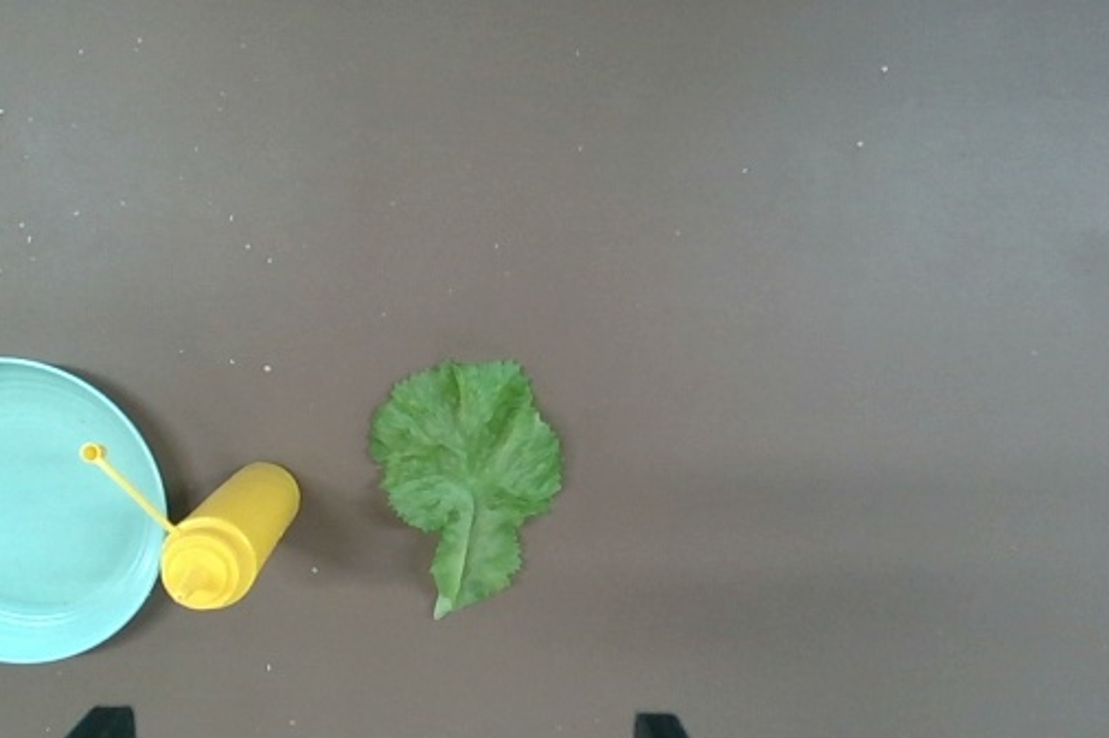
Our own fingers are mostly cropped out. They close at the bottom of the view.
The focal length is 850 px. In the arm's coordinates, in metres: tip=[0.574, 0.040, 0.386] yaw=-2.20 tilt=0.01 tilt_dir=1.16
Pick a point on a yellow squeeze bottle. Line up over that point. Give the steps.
Yellow squeeze bottle: pixel (215, 552)
Going straight down, the gripper lands at: (433, 447)
Gap right in the image ≈ -0.102 m
Gap up in the image ≈ -0.028 m
Image right, in the arm's axes = (cos(yaw), sin(yaw)) = (cos(-2.20), sin(-2.20)) = (-0.589, -0.808)
Image up, in the arm's axes = (-sin(yaw), cos(yaw)) = (0.808, -0.589)
Move = gap right × image right + gap up × image up = -0.102 × (-0.589, -0.808) + (-0.028) × (0.808, -0.589) = (0.037, 0.099) m
Goal = tip + move = (0.574, 0.040) + (0.037, 0.099) = (0.611, 0.139) m
Distance to move = √(0.037² + 0.099²) = 0.106 m
Lined up to begin with (within 0.02 m)? 0.106 ≥ 0.02, so no
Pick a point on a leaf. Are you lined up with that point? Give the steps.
Leaf: pixel (465, 447)
Going straight down, the gripper lands at: (433, 447)
Gap right in the image ≈ 0.021 m
Gap up in the image ≈ 0.000 m
Image right, in the arm's axes = (cos(yaw), sin(yaw)) = (cos(-2.20), sin(-2.20)) = (-0.589, -0.808)
Image up, in the arm's axes = (-sin(yaw), cos(yaw)) = (0.808, -0.589)
Move = gap right × image right + gap up × image up = 0.021 × (-0.589, -0.808) + 0.000 × (0.808, -0.589) = (-0.012, -0.017) m
Goal = tip + move = (0.574, 0.040) + (-0.012, -0.017) = (0.562, 0.023) m
Distance to move = √((-0.012)² + (-0.017)²) = 0.021 m
Lined up (within 0.02 m)? 0.021 ≥ 0.02, so no
